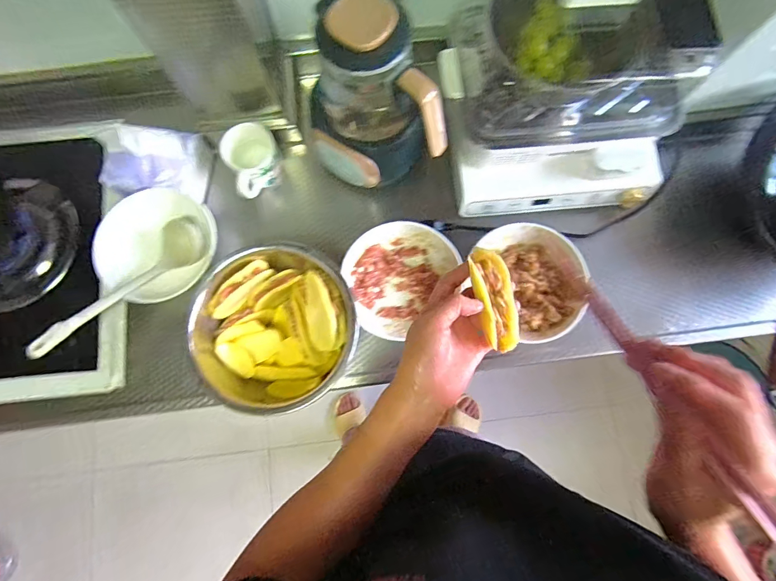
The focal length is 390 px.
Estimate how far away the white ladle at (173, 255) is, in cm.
57.4
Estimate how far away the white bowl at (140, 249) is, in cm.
62.5
